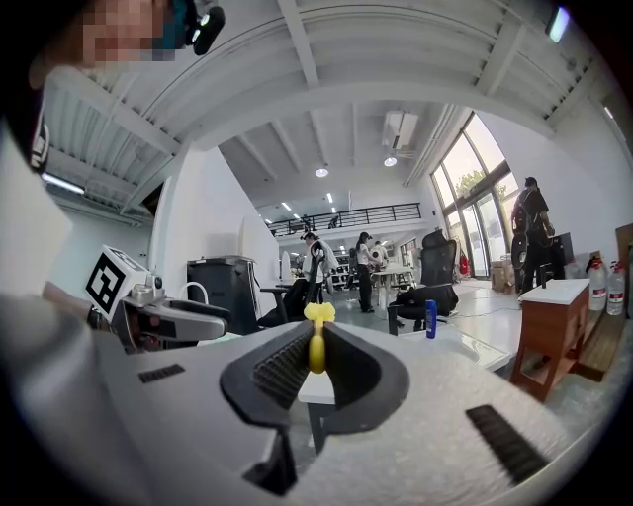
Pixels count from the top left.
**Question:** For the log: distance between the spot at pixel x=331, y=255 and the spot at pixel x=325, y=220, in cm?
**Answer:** around 566.7 cm

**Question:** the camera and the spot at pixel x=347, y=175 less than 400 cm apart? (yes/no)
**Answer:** no

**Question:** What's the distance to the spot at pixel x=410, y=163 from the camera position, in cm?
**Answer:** around 547.4 cm

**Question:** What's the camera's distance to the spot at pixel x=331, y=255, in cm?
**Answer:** around 149.7 cm

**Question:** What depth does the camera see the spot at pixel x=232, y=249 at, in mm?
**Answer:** around 2928 mm

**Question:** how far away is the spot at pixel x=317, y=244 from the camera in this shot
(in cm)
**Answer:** around 146.2 cm

